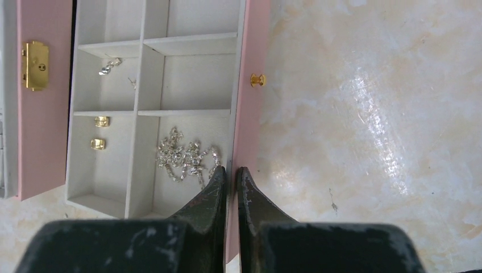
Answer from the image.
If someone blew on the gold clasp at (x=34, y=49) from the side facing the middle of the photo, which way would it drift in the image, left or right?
left
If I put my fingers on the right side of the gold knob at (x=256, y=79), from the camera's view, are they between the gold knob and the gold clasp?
no
